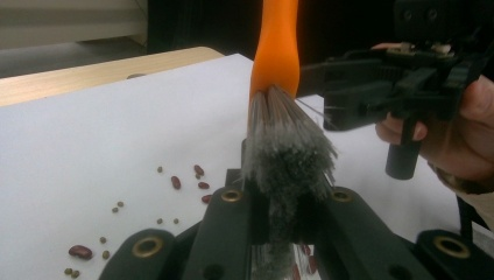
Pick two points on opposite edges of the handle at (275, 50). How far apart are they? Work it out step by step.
Physical size ≈ 2.0 cm
Edge pixels: (256, 50), (297, 50)
Apparent size = 297 − 256 = 41 px
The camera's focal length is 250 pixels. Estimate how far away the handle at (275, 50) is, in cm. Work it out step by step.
Depth = focal length × physical size ÷ apparent size = 250 × 2.0 ÷ 41 = 12.2 cm
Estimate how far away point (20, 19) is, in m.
1.089
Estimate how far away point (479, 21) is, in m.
0.162
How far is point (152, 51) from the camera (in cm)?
150.8
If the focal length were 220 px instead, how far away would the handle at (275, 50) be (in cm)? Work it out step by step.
Depth = focal length × physical size ÷ apparent size = 220 × 2.0 ÷ 41 = 10.7 cm
